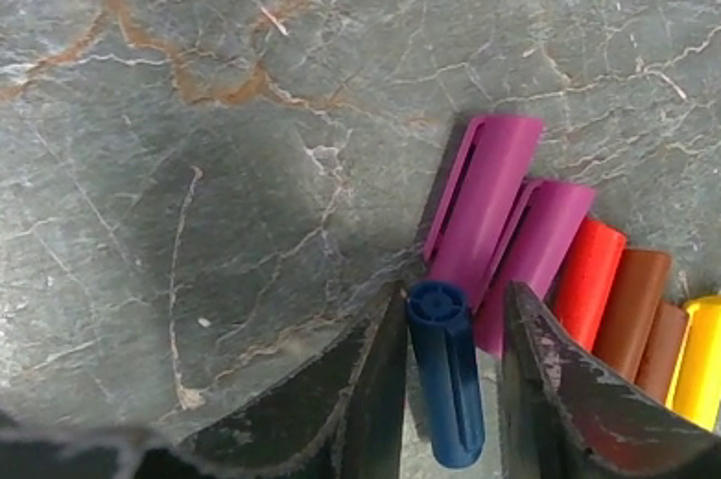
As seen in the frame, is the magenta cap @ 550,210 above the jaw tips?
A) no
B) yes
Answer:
B
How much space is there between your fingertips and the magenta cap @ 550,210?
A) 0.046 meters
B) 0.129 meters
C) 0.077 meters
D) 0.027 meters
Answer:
D
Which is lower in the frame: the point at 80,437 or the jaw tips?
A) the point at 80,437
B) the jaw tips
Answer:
A
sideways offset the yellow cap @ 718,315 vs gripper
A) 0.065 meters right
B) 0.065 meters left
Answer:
A
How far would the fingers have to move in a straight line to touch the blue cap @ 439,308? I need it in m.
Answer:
0.007 meters
